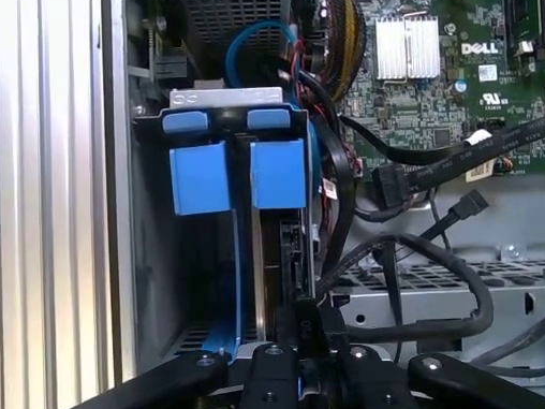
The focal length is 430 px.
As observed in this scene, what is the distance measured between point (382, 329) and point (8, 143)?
0.973 ft

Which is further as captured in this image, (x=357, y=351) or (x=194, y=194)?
(x=194, y=194)

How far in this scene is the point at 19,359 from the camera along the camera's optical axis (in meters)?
0.318

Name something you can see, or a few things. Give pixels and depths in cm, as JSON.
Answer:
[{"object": "disk", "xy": [280, 256], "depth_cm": 17.0}]

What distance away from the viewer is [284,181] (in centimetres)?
16.4

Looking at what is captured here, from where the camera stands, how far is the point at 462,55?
29.9cm

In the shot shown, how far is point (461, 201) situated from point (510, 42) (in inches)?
4.83

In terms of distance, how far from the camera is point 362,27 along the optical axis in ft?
0.743

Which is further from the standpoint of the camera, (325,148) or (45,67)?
(45,67)

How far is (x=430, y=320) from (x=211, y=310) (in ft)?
0.441

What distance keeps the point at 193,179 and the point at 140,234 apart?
3.5 centimetres

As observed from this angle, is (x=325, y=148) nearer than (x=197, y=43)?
Yes

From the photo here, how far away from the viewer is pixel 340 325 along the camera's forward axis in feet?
0.474

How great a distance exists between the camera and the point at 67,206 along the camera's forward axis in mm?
319

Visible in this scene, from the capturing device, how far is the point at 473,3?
0.976ft

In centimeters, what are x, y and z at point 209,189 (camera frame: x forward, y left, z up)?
(16.4, 2.4, 0.6)

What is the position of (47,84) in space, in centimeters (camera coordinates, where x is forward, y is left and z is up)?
(32.0, 17.2, 9.2)

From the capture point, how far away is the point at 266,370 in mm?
103
